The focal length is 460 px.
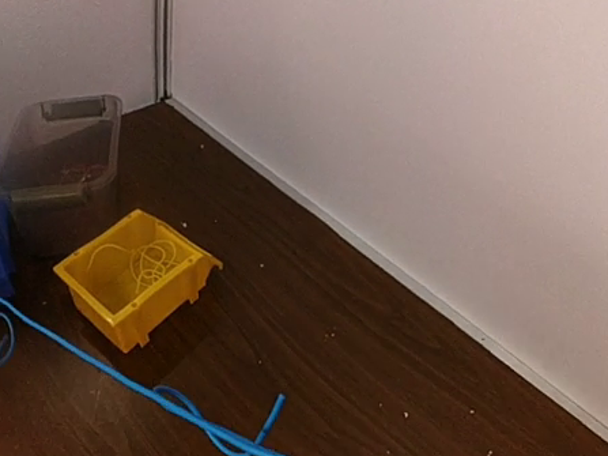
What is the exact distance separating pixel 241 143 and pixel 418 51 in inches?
16.64

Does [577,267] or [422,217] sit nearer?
[577,267]

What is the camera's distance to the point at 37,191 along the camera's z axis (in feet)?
1.608

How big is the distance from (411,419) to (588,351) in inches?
9.74

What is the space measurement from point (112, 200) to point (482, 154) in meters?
0.472

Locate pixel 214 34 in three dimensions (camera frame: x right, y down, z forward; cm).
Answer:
(-16.8, -35.1, 78.5)

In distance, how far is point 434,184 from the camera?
581 millimetres

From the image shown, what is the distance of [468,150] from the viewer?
1.720 feet

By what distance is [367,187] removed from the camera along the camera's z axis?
0.670 metres

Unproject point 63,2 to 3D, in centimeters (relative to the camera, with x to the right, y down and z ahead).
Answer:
(-45.2, -41.6, 70.9)

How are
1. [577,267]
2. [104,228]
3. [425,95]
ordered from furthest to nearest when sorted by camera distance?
[104,228]
[425,95]
[577,267]

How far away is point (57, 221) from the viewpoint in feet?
1.791

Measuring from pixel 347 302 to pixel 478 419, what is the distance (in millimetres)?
231

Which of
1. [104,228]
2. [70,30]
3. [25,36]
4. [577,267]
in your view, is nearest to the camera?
[577,267]

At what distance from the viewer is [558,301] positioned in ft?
1.664

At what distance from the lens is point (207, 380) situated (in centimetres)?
50.0

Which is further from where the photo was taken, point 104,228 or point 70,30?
point 70,30

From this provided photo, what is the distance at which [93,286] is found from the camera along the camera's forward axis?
546 millimetres

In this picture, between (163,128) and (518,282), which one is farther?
(163,128)

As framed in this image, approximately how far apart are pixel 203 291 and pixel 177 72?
54.5 centimetres

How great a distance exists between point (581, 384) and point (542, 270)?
0.181m

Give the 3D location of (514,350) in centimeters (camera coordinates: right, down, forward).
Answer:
(29.3, 17.1, 58.3)

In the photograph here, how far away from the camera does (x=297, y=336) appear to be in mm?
563
